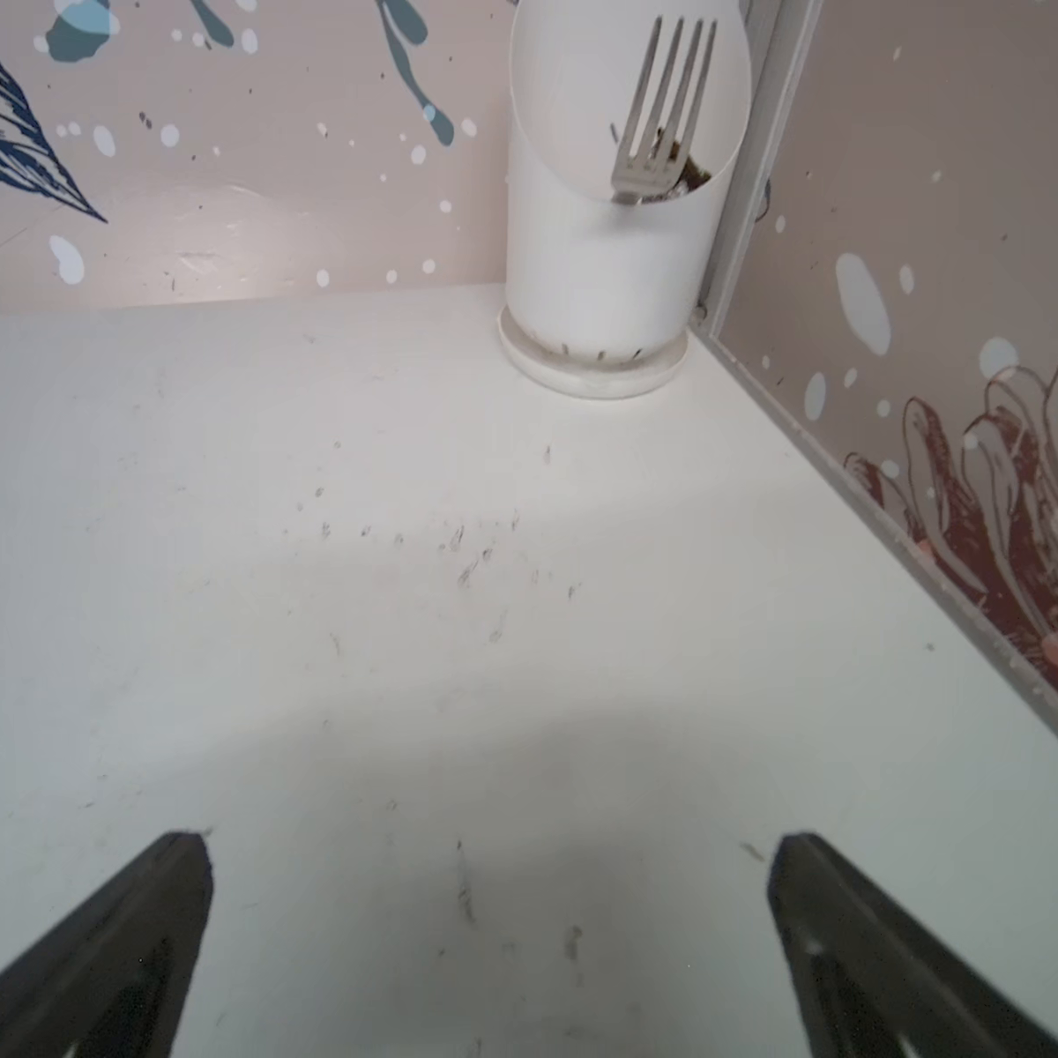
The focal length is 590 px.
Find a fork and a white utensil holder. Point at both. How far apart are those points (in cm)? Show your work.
Fork: pixel (659, 100), depth: about 27.8 cm
White utensil holder: pixel (600, 257), depth: about 29.4 cm
Difference in the image plane: about 6.7 cm
Depth difference = 29.4 - 27.8 = 1.6 cm
Distance = sqrt(difference in the image plane^2 + depth difference^2) = sqrt(6.7^2 + 1.6^2) = 6.9 cm
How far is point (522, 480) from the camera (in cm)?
29.9
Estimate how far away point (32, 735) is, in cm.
19.4
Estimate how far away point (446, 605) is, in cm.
24.2
